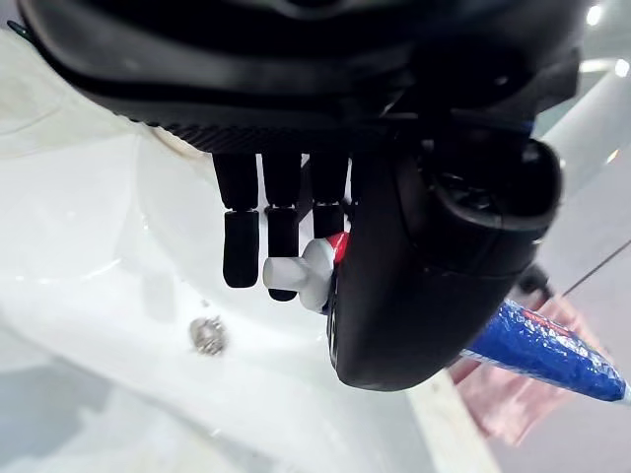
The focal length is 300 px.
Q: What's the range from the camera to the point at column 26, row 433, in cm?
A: Around 12.6 cm
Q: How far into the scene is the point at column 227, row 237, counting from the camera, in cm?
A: Around 15.9 cm
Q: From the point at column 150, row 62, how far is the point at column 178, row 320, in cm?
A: Around 39.8 cm
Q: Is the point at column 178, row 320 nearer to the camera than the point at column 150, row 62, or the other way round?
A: The point at column 150, row 62
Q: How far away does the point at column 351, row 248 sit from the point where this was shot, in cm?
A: Around 6.8 cm
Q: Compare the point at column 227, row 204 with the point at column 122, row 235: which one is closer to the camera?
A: The point at column 227, row 204
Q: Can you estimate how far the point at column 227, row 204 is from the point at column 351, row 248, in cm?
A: Around 10.3 cm
